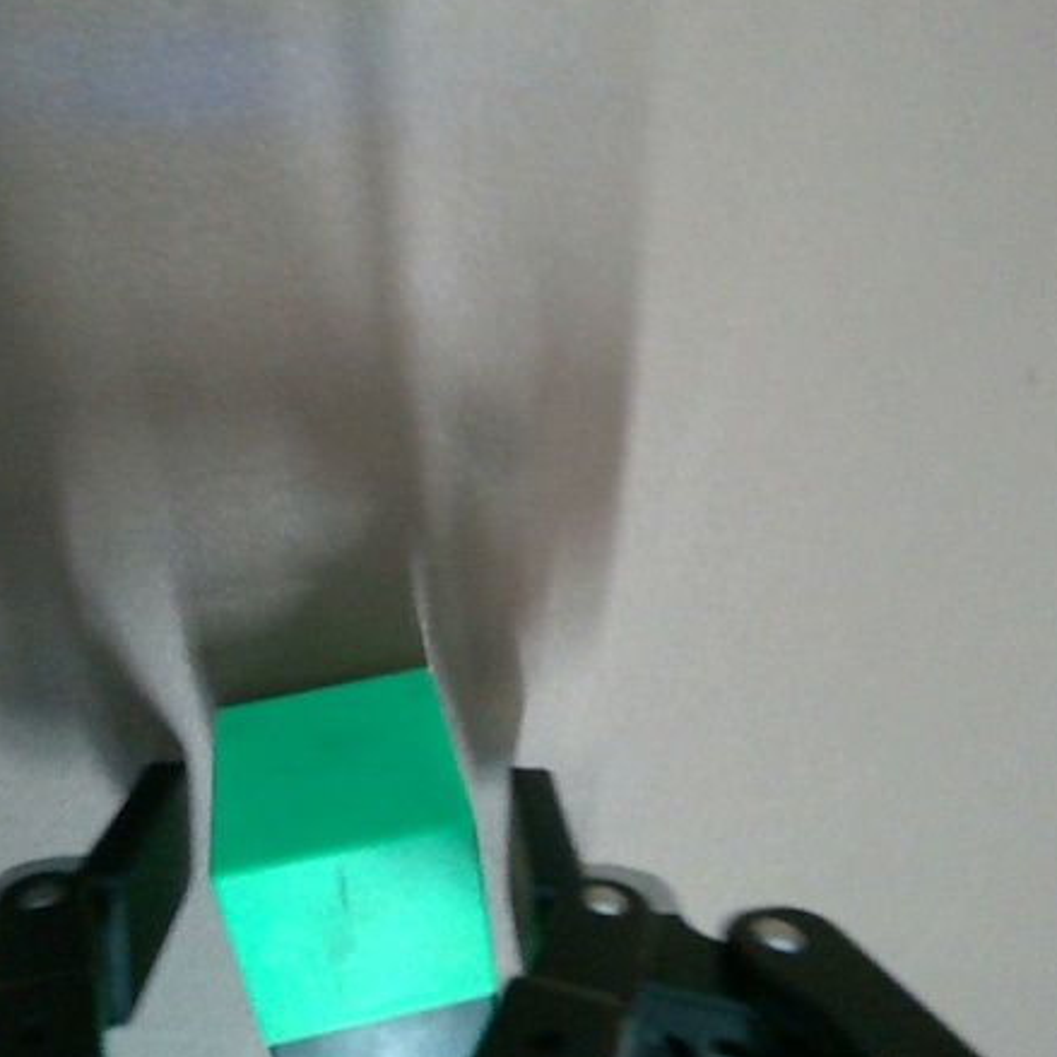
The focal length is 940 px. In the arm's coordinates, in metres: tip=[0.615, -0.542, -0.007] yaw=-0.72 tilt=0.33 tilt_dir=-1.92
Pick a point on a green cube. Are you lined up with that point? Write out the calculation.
Green cube: pixel (347, 887)
Going straight down, the gripper lands at: (348, 854)
Error right in the picture ≈ -0.001 m
Error up in the picture ≈ 0.026 m (measured parallel to the ground, though from here the point appears below the landing spot)
Picture right, in the arm's axes = (cos(yaw), sin(yaw)) = (cos(-0.72), sin(-0.72)) = (0.752, -0.659)
Picture up, in the arm's axes = (-sin(yaw), cos(yaw)) = (0.659, 0.752)
Move = error right * picture right + error up * picture up = -0.001 * (0.752, -0.659) + 0.026 * (0.659, 0.752) = (0.016, 0.020) m
Target = tip + move = (0.615, -0.542) + (0.016, 0.020) = (0.631, -0.522) m
Distance to move = sqrt(0.016^2 + 0.020^2) = 0.026 m
Lined up (within 0.02 m)? 0.026 >= 0.02, so no
